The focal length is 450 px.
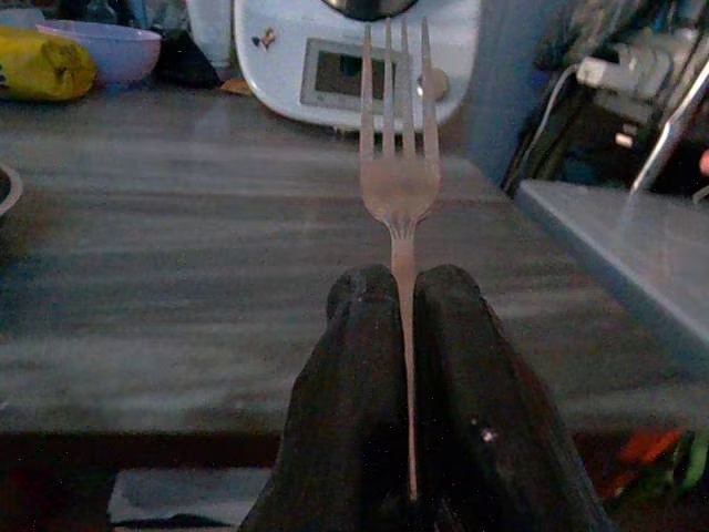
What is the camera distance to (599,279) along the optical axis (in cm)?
35.8

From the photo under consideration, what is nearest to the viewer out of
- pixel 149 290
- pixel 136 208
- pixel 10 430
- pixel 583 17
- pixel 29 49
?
pixel 10 430

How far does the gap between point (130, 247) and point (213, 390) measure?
12.3 cm

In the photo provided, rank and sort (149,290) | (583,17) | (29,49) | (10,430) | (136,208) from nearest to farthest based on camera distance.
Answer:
(10,430) < (149,290) < (136,208) < (29,49) < (583,17)

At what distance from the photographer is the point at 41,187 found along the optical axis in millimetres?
305

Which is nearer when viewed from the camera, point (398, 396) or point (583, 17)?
point (398, 396)

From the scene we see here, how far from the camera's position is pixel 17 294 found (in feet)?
0.689

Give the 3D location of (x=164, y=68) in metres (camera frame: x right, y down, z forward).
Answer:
(-0.269, -0.263, 0.622)

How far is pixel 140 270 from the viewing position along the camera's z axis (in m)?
0.240

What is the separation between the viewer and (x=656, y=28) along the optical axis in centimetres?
57.5

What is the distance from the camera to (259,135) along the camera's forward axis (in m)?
0.486

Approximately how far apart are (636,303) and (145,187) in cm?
36.6

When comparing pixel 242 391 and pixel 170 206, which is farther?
pixel 170 206

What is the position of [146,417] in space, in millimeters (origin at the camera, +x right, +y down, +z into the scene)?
(-81, 61, 171)

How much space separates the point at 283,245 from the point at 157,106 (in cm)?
34.7

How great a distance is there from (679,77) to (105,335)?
0.630m

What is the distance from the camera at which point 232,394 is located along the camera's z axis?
0.179 metres

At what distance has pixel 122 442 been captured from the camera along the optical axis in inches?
6.73

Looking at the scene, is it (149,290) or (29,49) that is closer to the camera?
(149,290)

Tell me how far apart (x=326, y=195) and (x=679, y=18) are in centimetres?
51.9

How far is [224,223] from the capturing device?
0.984ft

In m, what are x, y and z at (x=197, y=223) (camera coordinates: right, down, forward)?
(-0.105, -0.022, 0.295)

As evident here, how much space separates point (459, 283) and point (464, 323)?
0.62 inches
